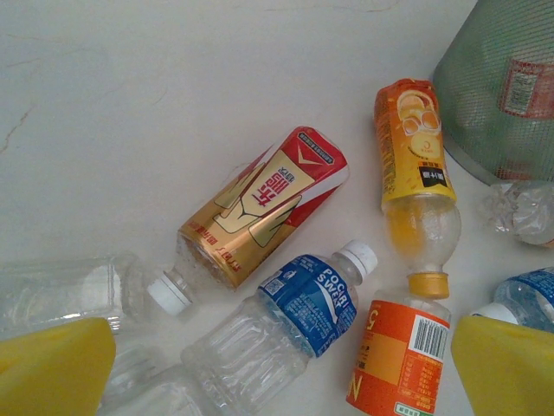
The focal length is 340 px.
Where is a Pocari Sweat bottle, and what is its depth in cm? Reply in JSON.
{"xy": [237, 367], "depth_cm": 21.5}
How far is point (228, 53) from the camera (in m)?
0.390
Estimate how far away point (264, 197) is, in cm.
25.5
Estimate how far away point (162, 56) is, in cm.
37.6
